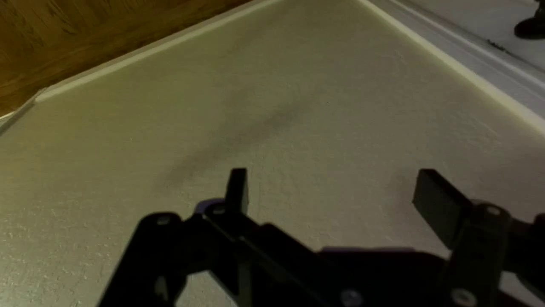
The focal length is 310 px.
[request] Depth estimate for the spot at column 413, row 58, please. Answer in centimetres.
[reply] 52.0 centimetres.
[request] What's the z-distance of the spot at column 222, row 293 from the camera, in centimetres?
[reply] 31.2 centimetres.
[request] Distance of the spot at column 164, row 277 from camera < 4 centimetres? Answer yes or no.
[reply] No.
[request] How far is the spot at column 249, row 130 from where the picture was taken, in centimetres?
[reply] 52.3 centimetres.
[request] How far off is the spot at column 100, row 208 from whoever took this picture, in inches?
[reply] 20.0 inches.
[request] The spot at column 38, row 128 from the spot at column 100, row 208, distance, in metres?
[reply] 0.668 metres.
